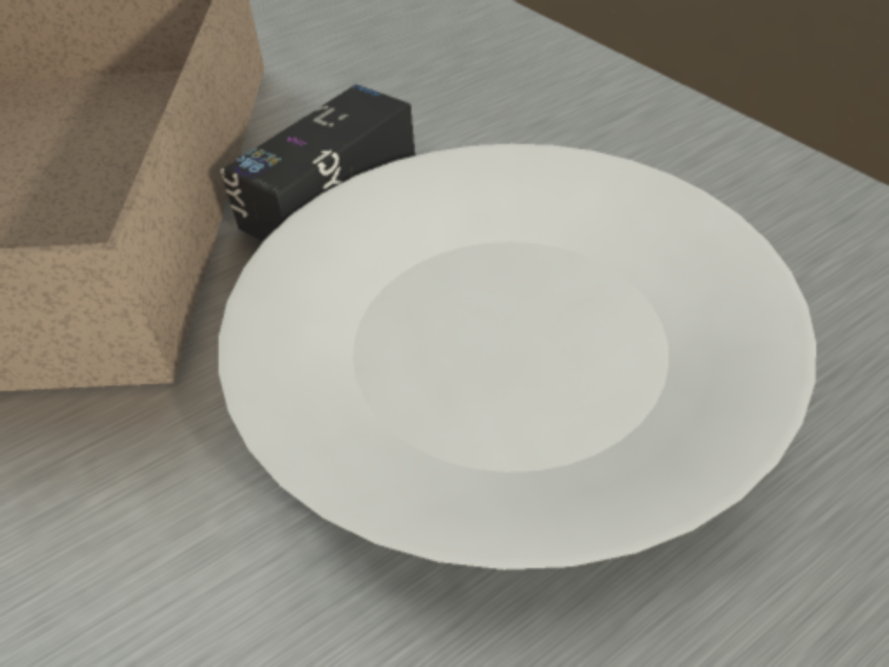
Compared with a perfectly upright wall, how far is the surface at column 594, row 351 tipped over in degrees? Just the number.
90
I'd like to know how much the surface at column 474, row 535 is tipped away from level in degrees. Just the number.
27
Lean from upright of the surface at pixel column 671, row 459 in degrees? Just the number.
64
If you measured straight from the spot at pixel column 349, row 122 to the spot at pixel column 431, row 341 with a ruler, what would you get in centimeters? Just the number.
10.8
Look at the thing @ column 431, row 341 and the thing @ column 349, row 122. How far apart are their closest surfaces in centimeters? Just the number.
0.4
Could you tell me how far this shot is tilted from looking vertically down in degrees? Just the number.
44
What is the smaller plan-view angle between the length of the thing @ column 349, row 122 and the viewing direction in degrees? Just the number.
41
